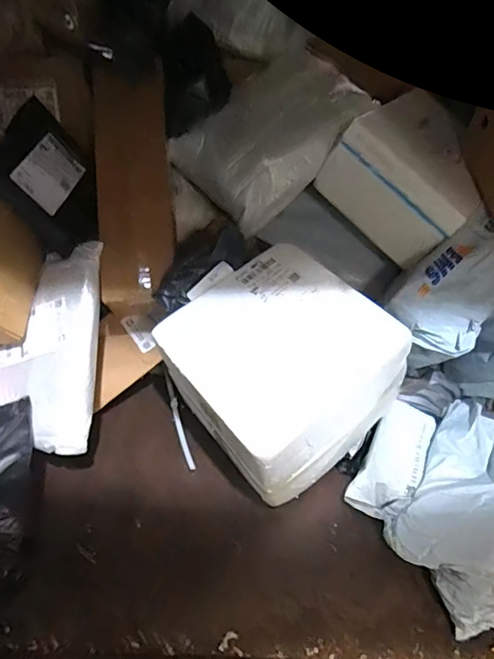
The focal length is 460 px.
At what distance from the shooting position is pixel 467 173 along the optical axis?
0.728 meters

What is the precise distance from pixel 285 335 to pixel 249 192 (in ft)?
0.866

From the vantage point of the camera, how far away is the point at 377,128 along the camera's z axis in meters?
0.705

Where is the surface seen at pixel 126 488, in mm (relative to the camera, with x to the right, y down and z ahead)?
(-174, 229, 668)

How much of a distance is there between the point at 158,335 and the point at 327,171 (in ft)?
1.259

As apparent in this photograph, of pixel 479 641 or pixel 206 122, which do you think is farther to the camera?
pixel 206 122

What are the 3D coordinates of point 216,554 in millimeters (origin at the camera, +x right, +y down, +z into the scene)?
(-40, 296, 608)

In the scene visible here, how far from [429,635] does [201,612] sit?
28.1 centimetres

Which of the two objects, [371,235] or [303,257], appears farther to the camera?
[371,235]

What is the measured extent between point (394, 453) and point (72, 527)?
0.478 metres

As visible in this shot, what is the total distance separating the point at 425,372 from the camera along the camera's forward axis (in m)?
0.788

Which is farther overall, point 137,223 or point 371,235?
point 371,235

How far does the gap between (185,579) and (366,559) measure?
0.796 ft

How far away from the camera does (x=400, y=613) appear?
582 mm

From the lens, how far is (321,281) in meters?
0.640

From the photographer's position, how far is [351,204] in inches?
30.05

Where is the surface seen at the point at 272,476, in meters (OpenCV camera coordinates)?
(0.031, 0.179, 0.563)

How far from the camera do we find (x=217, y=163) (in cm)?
75.6

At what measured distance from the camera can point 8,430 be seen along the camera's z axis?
0.592 m

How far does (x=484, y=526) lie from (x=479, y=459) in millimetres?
118

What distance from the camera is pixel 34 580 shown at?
58.2 centimetres
